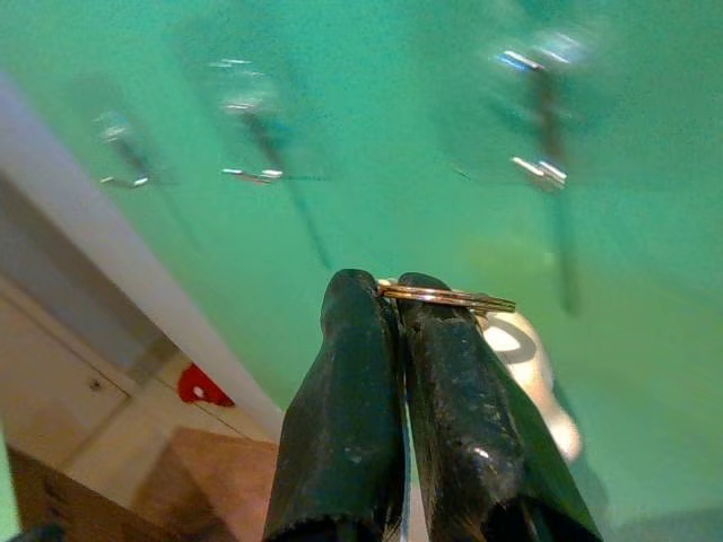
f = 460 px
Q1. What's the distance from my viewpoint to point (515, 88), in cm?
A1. 10.8

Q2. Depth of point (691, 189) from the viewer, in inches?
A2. 4.0

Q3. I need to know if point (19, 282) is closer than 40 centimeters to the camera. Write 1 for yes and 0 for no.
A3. 0

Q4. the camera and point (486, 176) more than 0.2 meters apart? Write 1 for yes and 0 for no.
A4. 0

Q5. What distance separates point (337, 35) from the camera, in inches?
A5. 5.0

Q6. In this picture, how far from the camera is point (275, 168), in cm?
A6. 18.2

